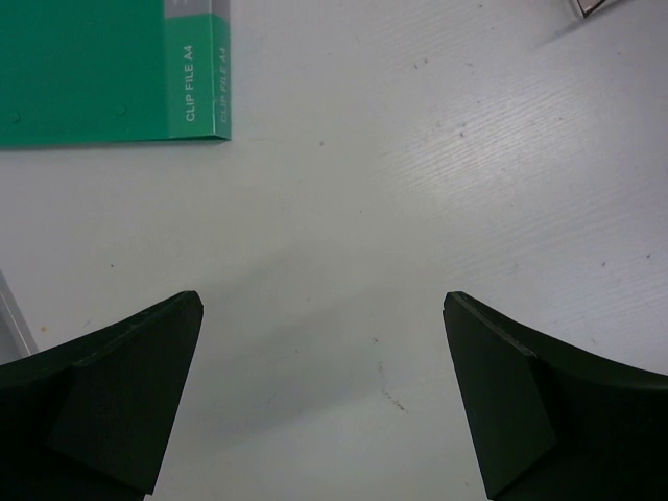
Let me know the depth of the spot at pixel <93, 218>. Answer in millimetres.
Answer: 318 mm
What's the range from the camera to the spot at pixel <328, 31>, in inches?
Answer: 11.4 in
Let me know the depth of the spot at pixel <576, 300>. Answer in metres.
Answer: 0.291 m
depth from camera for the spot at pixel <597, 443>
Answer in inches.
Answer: 2.5 in
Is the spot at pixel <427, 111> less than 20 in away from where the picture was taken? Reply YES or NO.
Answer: YES
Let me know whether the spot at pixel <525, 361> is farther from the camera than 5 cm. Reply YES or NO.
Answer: YES
